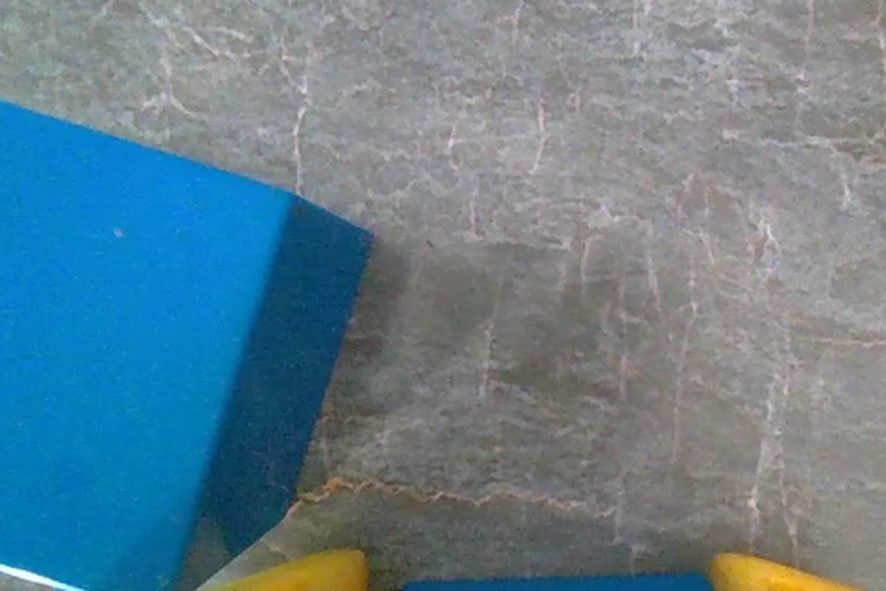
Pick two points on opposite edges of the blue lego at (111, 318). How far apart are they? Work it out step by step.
Real size ≈ 3.8 cm
Edge pixels: (32, 578), (162, 152)
Size in the image = √((162 - 32)² + (578 - 152)²) = 445 px
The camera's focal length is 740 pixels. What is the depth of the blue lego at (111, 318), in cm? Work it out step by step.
Depth = focal length · real size / size in the image = 740 · 3.8 / 445 = 6.3 cm
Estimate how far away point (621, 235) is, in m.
0.10
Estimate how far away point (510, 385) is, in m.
0.10
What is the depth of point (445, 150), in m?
0.09
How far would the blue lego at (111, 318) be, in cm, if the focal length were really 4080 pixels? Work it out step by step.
Depth = focal length · real size / size in the image = 4080 · 3.8 / 445 = 34.8 cm
